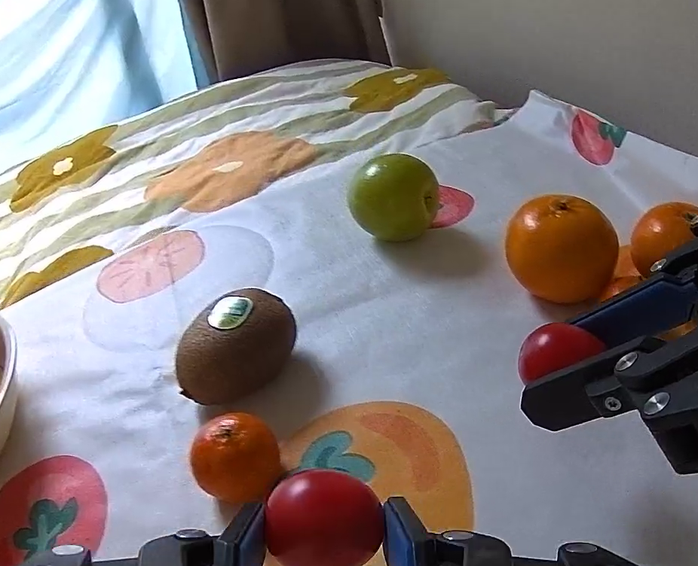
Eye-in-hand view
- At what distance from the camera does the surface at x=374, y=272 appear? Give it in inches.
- 12.8 in.
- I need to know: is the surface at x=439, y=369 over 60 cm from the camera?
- Nope.
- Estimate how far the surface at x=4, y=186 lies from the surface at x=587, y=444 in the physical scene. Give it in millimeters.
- 1295 mm.
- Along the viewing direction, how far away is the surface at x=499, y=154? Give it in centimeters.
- 42.7 cm.
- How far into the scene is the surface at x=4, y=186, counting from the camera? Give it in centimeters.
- 110.8 cm.
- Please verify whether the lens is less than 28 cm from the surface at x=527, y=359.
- Yep.
